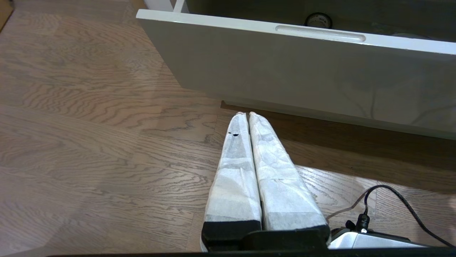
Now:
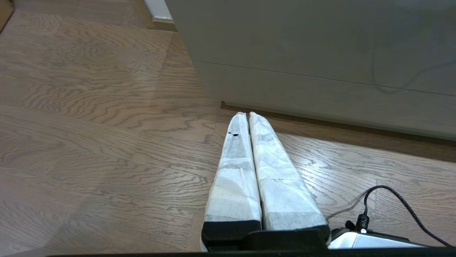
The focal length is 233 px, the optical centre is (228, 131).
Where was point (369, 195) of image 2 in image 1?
[369, 194]
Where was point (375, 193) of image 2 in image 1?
[375, 192]
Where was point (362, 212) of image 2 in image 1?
[363, 211]
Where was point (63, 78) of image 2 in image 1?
[63, 77]
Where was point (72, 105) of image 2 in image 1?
[72, 105]
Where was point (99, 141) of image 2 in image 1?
[99, 141]
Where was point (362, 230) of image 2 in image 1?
[363, 230]
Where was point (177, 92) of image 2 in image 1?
[177, 92]
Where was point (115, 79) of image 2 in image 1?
[115, 79]
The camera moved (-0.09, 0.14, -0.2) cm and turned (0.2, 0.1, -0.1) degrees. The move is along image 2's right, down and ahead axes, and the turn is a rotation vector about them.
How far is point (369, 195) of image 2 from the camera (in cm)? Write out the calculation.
Same point in image 1: (369, 194)
Lens distortion: small
Without the rotation = (369, 194) rotated by (-0.2, -0.1, 0.1) degrees = (368, 195)
Parallax in x = 368 − 369 = -1 px, too small to triangulate
Estimated depth ≈ 81.5 cm
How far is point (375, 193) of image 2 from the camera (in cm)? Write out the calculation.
Same point in image 1: (375, 192)
Lens distortion: small
Without the rotation = (375, 192) rotated by (-0.2, -0.1, 0.1) degrees = (374, 193)
Parallax in x = 374 − 375 = -1 px, too small to triangulate
Estimated depth ≈ 81.5 cm
